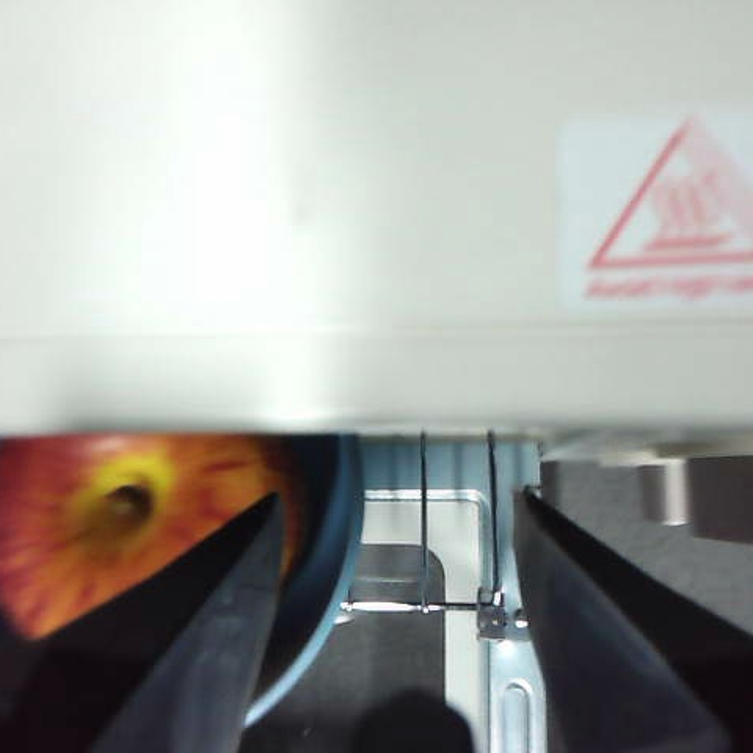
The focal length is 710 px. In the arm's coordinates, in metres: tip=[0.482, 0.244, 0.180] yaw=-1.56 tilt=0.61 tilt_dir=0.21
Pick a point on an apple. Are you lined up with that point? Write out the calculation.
Apple: pixel (80, 513)
Where the gripper would land, going straight down: (448, 521)
Error right in the image: about -0.069 m
Error up in the image: about -0.001 m
Image right, in the arm's axes = (cos(yaw), sin(yaw)) = (cos(-1.56), sin(-1.56)) = (0.011, -1.000)
Image up, in the arm's axes = (-sin(yaw), cos(yaw)) = (1.000, 0.011)
Move = error right * image right + error up * image up = -0.069 * (0.011, -1.000) + (-0.001) * (1.000, 0.011) = (-0.002, 0.069) m
Goal = tip + move = (0.482, 0.244) + (-0.002, 0.069) = (0.480, 0.313) m
Distance to move = sqrt((-0.002)^2 + 0.069^2) = 0.069 m
Lined up (within 0.02 m)? 0.069 >= 0.02, so no
